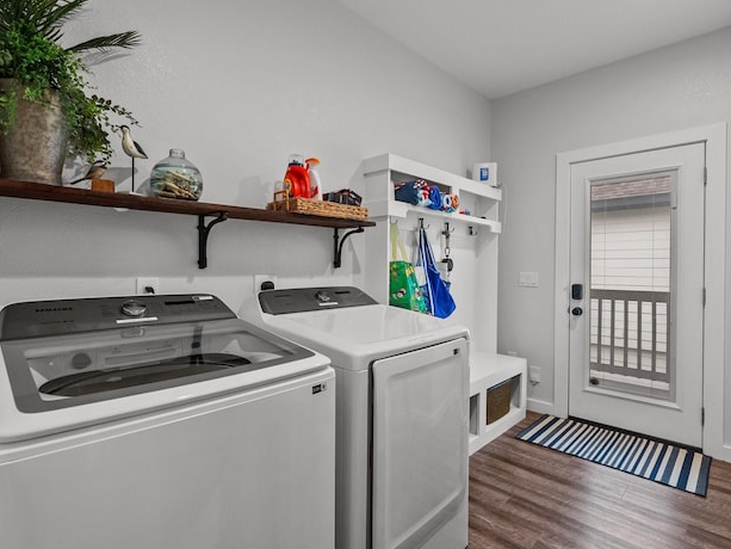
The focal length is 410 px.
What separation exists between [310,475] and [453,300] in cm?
206

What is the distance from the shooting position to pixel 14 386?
80 cm

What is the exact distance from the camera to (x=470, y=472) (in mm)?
2399

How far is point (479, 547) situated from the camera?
181 cm

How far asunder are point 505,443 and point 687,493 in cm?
97

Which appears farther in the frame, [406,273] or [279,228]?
[406,273]

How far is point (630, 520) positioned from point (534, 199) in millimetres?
2292

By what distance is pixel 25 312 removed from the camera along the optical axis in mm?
1160

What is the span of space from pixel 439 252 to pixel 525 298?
99cm

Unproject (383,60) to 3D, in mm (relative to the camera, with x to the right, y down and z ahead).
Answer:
(112, -1353, 2556)

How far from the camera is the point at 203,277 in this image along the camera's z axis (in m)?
1.70

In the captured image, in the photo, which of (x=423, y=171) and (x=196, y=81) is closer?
(x=196, y=81)

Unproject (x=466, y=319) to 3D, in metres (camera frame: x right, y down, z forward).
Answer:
(0.82, 0.36, 3.30)

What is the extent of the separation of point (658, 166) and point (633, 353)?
1309mm

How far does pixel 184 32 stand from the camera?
5.38ft

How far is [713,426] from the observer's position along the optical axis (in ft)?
8.59

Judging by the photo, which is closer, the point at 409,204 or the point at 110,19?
the point at 110,19

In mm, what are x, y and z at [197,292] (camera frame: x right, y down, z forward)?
(-700, 76, 1679)

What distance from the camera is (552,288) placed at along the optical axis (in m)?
3.28

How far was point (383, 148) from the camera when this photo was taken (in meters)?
2.56

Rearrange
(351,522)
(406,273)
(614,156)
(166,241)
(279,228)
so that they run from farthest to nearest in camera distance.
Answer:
1. (614,156)
2. (406,273)
3. (279,228)
4. (166,241)
5. (351,522)

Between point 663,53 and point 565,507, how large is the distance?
9.69ft

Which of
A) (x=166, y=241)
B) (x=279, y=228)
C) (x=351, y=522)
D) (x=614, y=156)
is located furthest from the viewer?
(x=614, y=156)
